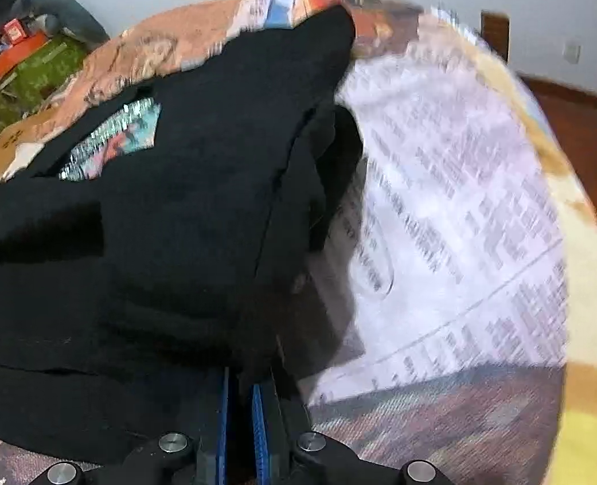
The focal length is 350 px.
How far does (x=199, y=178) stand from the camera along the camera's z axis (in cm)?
13.0

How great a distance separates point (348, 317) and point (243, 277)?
0.061 m

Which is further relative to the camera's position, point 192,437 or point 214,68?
point 214,68

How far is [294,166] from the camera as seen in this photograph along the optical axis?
13.5 centimetres

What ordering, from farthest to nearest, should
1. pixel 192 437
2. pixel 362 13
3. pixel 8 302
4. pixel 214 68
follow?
pixel 362 13, pixel 214 68, pixel 8 302, pixel 192 437

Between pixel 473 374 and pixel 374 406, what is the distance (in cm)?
4.3

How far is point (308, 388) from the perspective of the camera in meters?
0.134

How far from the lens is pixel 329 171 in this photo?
17.8 centimetres

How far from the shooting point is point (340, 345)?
14.5 centimetres

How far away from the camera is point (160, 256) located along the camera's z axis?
0.374 feet

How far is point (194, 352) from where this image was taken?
110 millimetres

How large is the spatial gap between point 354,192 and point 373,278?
0.165 feet

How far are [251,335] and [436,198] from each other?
11.8 cm

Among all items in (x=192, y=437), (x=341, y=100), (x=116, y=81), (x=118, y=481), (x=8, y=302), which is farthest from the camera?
(x=116, y=81)

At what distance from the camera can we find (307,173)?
0.136 metres

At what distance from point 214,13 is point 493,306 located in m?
0.737

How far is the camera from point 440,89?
226 millimetres

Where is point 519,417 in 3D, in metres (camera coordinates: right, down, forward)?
(0.091, 0.063, 0.108)

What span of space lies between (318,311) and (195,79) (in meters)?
0.263

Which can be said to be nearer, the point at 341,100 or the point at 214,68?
the point at 341,100

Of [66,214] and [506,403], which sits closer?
[506,403]

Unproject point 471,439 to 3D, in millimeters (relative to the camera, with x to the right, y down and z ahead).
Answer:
(69, 70, 107)

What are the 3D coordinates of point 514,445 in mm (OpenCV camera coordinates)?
(87, 71, 101)
